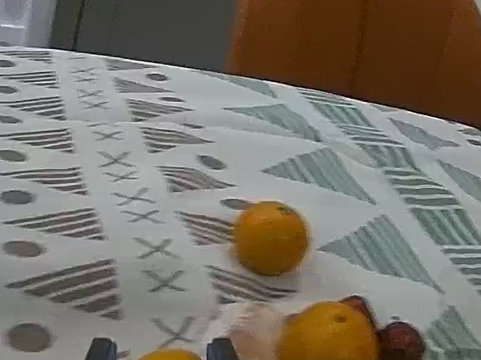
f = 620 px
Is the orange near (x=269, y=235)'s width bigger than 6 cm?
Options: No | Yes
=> No
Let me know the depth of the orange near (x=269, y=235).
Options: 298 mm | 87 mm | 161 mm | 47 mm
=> 298 mm
